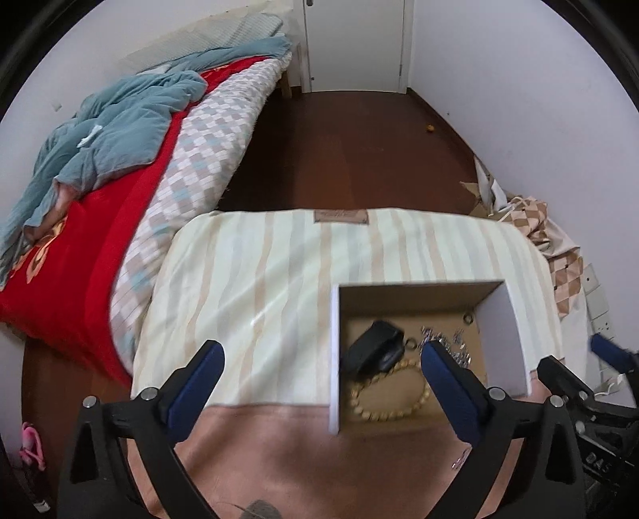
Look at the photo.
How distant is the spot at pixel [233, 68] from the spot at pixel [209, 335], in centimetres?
Roughly 122.8 cm.
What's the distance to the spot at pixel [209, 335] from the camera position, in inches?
Estimated at 9.9 in.
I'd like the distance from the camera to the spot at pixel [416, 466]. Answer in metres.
The spot at pixel [416, 466] sits about 0.175 m away.
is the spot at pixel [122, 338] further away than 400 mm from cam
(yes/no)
no
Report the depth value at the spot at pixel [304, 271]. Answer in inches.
Somewhere near 11.5 in.
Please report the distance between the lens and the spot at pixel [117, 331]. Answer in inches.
I'd estimate 9.3 in.
